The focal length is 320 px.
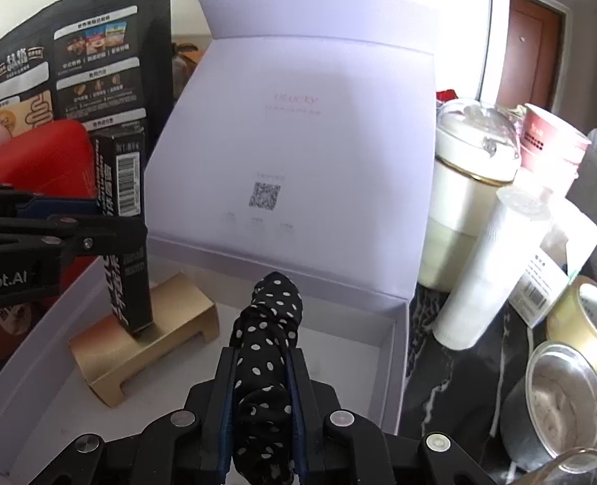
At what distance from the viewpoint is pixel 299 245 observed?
0.206m

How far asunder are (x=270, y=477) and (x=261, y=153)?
0.206m

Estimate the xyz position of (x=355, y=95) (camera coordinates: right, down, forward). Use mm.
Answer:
(48, -118, 233)

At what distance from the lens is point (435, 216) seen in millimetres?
230

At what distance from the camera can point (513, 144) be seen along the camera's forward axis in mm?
189

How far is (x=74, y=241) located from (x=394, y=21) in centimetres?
29.0

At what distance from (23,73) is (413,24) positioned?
0.365 m

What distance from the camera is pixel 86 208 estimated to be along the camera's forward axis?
0.458ft

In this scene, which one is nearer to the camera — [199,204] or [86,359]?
[86,359]

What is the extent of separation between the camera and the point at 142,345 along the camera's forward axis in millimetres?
168

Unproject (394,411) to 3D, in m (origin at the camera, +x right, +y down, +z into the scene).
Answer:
(0.050, 0.083, 0.137)

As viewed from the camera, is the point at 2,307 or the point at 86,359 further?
the point at 86,359

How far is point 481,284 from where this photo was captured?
0.192m

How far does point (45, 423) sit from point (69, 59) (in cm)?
30.7

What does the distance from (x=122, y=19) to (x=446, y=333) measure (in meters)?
0.382

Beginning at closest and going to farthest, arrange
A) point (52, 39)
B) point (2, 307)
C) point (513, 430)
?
point (2, 307)
point (513, 430)
point (52, 39)

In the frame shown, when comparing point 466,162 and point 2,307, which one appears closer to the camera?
point 2,307

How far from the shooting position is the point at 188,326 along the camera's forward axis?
0.190 metres

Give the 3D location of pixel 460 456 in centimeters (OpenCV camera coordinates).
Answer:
(4.0, 4.8, 5.5)

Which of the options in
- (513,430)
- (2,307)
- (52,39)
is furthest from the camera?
(52,39)

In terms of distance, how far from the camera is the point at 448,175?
0.700 feet

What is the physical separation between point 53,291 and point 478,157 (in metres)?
0.249

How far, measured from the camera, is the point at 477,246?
0.627 feet
